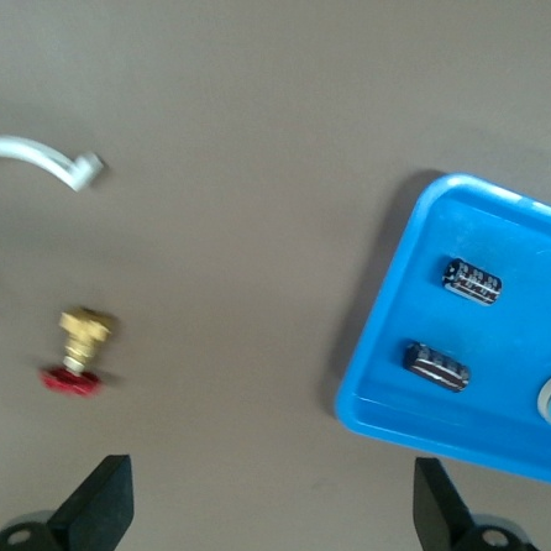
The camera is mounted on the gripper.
In 3D, how far are the fingertips from the tray at (378, 394)?
Options: 0.340 m | 0.709 m
-> 0.340 m
What distance lies between the brass valve at (77, 360) and the tips of the gripper?
Options: 0.330 m | 0.570 m
-> 0.330 m
